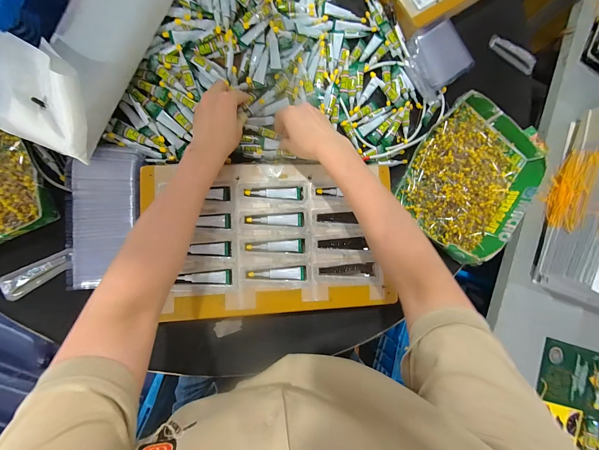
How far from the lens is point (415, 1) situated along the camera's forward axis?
0.437m

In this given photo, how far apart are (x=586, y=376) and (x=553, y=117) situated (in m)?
0.515

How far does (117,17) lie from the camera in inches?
13.52

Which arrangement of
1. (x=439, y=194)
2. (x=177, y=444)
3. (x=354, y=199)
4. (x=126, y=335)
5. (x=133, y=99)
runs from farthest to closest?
(x=439, y=194)
(x=133, y=99)
(x=354, y=199)
(x=126, y=335)
(x=177, y=444)

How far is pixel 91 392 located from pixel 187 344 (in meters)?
0.230

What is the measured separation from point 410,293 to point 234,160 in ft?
1.063

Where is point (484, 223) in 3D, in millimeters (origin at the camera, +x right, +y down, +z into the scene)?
(337, -3, 465)

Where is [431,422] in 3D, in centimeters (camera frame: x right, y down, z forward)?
(10.2, 15.2, 19.7)

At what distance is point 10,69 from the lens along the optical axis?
0.296m

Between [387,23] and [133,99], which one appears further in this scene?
[387,23]

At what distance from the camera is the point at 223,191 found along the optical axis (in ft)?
1.275

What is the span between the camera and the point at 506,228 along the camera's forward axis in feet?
1.490

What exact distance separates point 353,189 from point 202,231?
0.225m

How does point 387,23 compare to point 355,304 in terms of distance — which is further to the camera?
point 387,23

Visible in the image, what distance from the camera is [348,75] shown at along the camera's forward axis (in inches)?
17.24

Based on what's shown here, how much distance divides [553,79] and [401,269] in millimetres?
573

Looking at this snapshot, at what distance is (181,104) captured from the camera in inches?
15.68

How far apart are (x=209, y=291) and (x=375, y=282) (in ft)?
0.840

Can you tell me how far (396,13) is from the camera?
44.6cm

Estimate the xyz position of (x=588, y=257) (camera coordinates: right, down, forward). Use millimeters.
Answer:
(475, 54, 419)

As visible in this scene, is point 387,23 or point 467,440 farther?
point 387,23

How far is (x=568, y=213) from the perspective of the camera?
45.5 cm

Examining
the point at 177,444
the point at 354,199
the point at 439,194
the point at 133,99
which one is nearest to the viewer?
the point at 177,444
